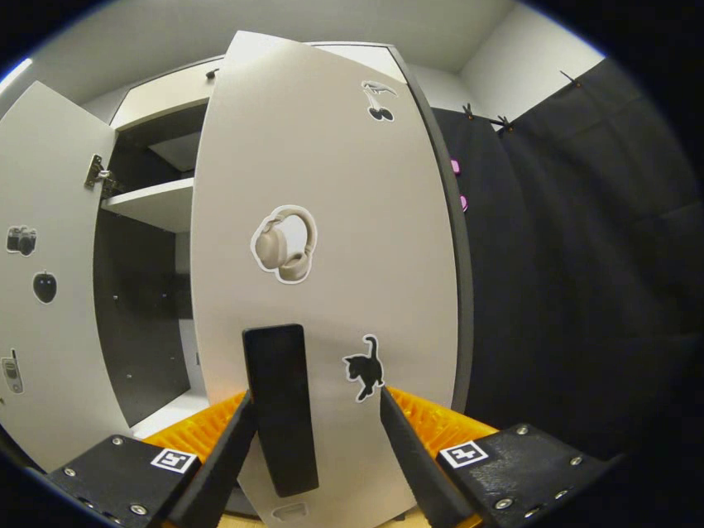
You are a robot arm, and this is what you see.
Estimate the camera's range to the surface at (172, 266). About 48.5 centimeters.
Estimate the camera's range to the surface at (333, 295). About 20.1 centimeters.
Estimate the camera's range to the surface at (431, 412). About 11.1 centimeters.
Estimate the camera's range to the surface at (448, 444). About 8.0 centimeters.
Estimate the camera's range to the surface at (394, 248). About 23.8 centimeters.
